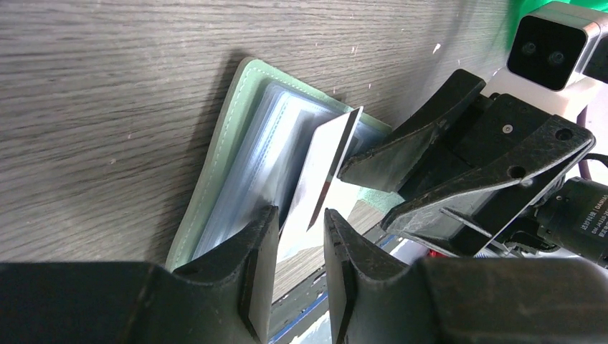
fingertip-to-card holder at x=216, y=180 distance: 4.5 centimetres
